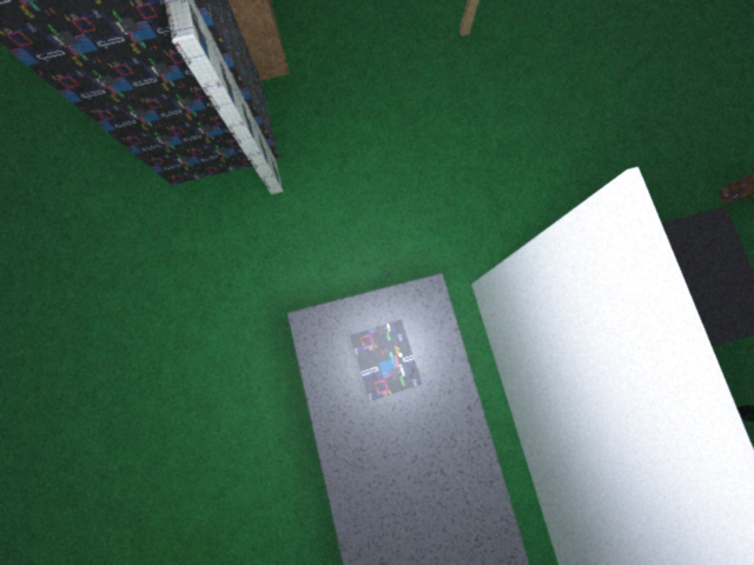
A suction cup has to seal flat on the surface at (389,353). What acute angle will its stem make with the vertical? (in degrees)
0

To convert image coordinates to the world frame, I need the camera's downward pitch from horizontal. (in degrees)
80

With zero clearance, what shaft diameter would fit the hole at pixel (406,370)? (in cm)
4.2

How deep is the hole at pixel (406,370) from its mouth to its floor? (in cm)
0.4

